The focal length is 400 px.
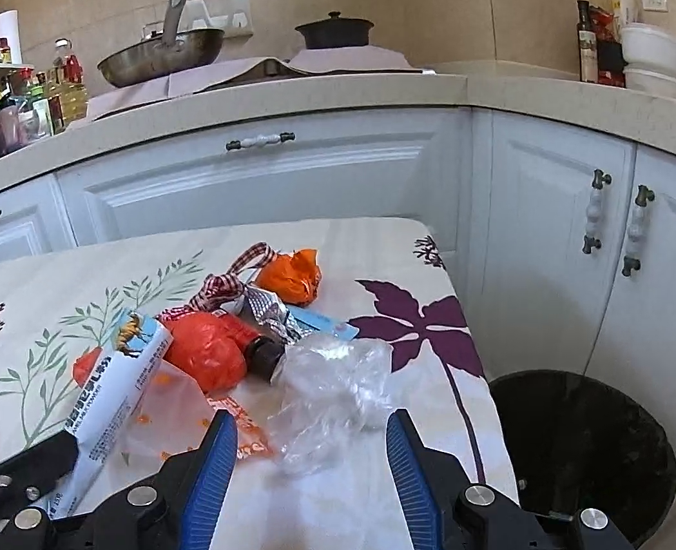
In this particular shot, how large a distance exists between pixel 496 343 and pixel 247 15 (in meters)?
1.098

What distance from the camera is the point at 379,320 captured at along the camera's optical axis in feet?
0.885

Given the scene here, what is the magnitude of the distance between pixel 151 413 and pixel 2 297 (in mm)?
409

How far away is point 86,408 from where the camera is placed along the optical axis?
0.481 ft

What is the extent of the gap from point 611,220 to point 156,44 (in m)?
0.881

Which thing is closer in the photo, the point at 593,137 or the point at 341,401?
the point at 341,401

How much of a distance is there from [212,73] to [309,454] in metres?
0.729

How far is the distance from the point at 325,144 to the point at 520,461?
0.608 m

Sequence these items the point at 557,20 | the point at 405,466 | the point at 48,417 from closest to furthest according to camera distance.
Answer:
the point at 405,466 → the point at 48,417 → the point at 557,20

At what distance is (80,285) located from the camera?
14.66 inches

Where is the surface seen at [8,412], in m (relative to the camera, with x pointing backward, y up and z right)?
(-0.194, -0.089, -0.230)

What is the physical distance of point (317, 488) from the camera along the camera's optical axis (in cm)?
15.4

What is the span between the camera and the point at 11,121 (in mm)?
588

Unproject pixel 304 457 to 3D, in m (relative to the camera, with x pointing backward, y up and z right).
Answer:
(-0.163, -0.081, -0.014)

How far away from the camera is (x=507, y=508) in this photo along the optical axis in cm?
6.7

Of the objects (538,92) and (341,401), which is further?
(538,92)

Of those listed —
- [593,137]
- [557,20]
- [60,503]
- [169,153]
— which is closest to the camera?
[60,503]

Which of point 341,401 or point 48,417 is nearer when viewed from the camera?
point 341,401

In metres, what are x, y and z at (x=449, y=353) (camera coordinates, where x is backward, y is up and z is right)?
(-0.230, -0.046, 0.068)

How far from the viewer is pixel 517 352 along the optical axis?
0.728 meters

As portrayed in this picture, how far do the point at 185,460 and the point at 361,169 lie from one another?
701 millimetres

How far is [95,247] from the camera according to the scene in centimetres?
48.8

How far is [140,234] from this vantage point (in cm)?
68.4
